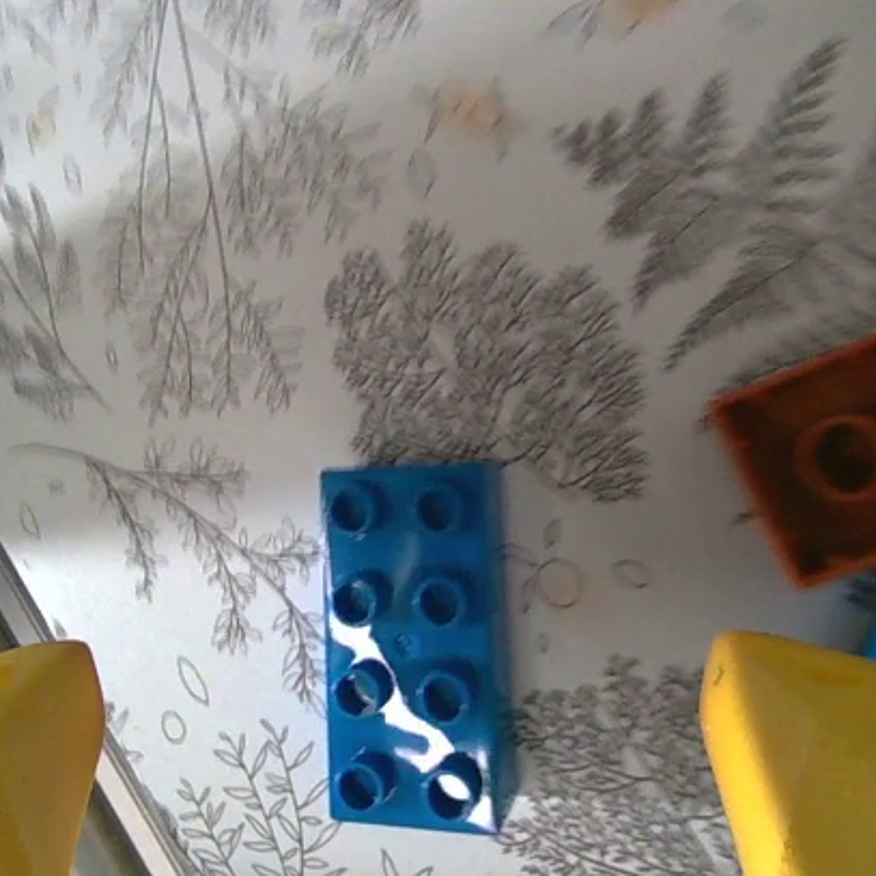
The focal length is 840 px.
Which direction would be a mistaken instruction for sliding from the orange brick @ x=855, y=457 over to the loose blue brick @ x=416, y=640 in this image, right or left?
right
In standard image pixel coordinates, would the check x(the orange brick @ x=855, y=457) < x(the loose blue brick @ x=416, y=640) pass?
no
